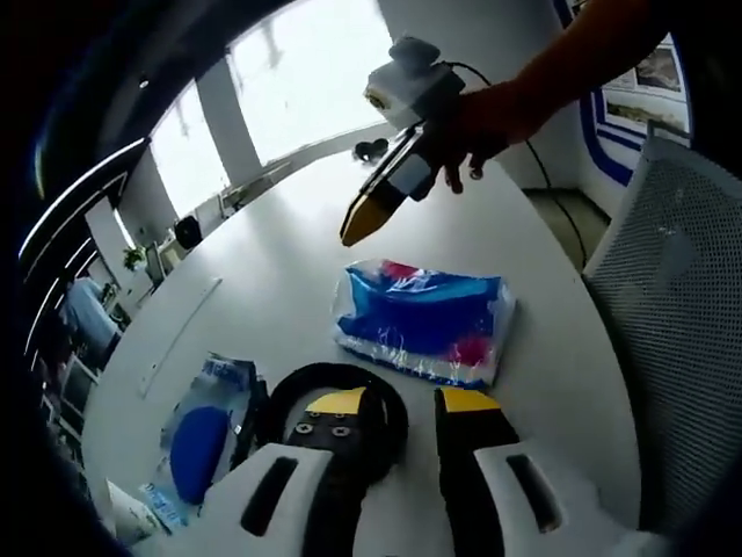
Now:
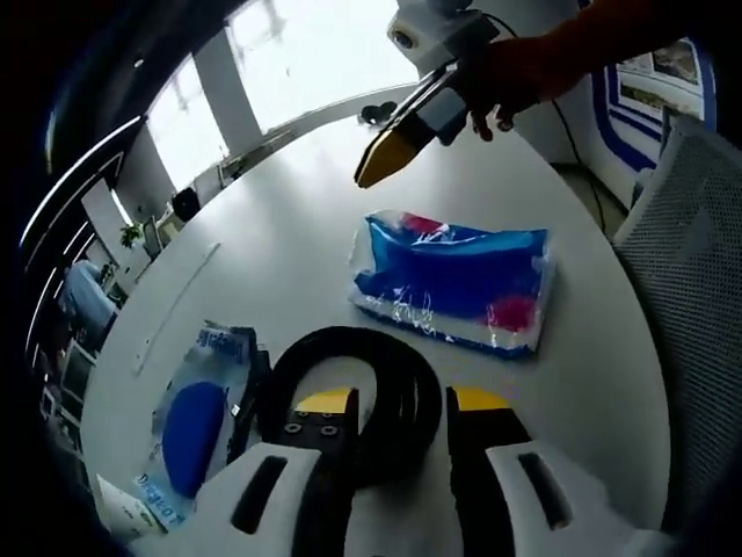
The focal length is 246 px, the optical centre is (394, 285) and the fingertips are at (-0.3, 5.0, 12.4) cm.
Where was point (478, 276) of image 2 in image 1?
[442, 319]
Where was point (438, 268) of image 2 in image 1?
[408, 313]
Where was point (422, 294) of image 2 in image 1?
[396, 335]
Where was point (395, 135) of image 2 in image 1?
[370, 200]
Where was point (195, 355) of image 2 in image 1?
[200, 383]
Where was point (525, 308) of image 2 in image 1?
[482, 346]
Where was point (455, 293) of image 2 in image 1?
[422, 334]
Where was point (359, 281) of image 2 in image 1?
[342, 324]
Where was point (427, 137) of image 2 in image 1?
[398, 201]
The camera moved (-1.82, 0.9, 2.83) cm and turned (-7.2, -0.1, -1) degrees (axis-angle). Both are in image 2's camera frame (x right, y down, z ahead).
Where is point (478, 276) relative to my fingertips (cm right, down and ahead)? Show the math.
Same point in image 1: (442, 319)
Lens distortion: small
Without the rotation = (442, 319) rotated by (7.2, 0.1, 1) degrees = (442, 289)
Parallax in x = 442 - 478 = -36 px
Pixels from centre = 442 - 394 = 48 px
Depth = (focal length * move right - pixels from centre * move ahead) / parallax = (246 * (-1.82) - 48 * 2.83) / (-36) = (-447.72 - 135.84) / (-36) = -583.56 / (-36) = 16.2 cm
Right of the camera ≈ 5.8 cm
Down from the camera ≈ -0.6 cm
Offset = (right, down, depth) - fingertips = (5.8, -0.6, 16.2) - (-0.3, 5.0, 12.4) = (6.1, -5.6, 3.8) cm
Is that point where the fingertips would close? no
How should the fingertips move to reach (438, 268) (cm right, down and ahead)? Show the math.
Same point in image 1: (408, 313)
Lens distortion: small
Without the rotation = (408, 313) rotated by (7.2, 0.1, 1) degrees = (408, 282)
Parallax in x = 408 - 438 = -30 px
Pixels from centre = 408 - 394 = 14 px
Depth = (focal length * move right - pixels from centre * move ahead) / parallax = (246 * (-1.82) - 14 * 2.83) / (-30) = (-447.72 - 39.62) / (-30) = -487.34 / (-30) = 16.2 cm
Right of the camera = (x - centre x) * depth / focal length = (438 - 394) * 16.2 / 246 = 2.9 cm
Down from the camera = (y - centre y) * depth / focal length = (268 - 285) * 16.2 / 246 = -1.1 cm
Offset = (right, down, depth) - fingertips = (2.9, -1.1, 16.2) - (-0.3, 5.0, 12.4) = (3.2, -6.1, 3.8) cm
Is that point where the fingertips would close? no
